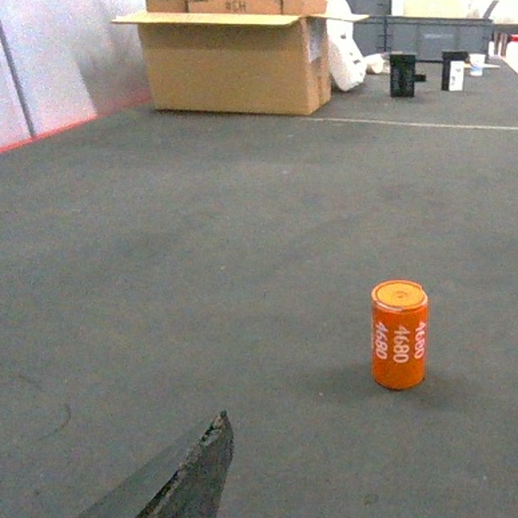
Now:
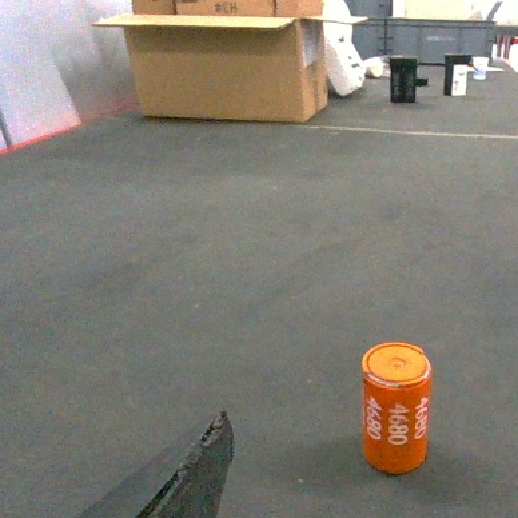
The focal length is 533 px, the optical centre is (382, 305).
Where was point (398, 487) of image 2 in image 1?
[401, 399]
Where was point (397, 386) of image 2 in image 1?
[400, 310]
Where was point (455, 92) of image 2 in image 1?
[453, 87]
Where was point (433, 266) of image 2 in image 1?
[430, 237]
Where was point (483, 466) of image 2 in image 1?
[472, 384]
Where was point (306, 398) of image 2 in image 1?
[322, 336]
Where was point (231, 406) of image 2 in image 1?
[259, 343]
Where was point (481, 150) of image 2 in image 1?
[476, 139]
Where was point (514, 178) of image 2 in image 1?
[506, 164]
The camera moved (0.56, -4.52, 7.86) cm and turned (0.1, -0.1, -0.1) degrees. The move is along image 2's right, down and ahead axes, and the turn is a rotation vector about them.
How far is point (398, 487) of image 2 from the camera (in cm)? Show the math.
In image 1: (401, 399)
Lens distortion: small
With the camera's turn undone = (401, 399) rotated by (-0.1, 0.1, 0.1) degrees = (402, 400)
Parallax in y = 400 − 487 = -87 px
Pixels from centre = 400 − 305 = 95 px
Depth = (focal length × move down − pixels from centre × move ahead) / parallax = (533 × (-4.52) − 95 × 7.86) / (-87) = (-2409.16 − 746.7) / (-87) = -3155.86 / (-87) = 36.3 cm
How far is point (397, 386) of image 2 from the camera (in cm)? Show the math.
In image 1: (400, 310)
Lens distortion: small
With the camera's turn undone = (400, 310) rotated by (-0.1, 0.1, 0.1) degrees = (401, 311)
Parallax in y = 311 − 386 = -75 px
Pixels from centre = 311 − 305 = 6 px
Depth = (focal length × move down − pixels from centre × move ahead) / parallax = (533 × (-4.52) − 6 × 7.86) / (-75) = (-2409.16 − 47.16) / (-75) = -2456.32 / (-75) = 32.8 cm
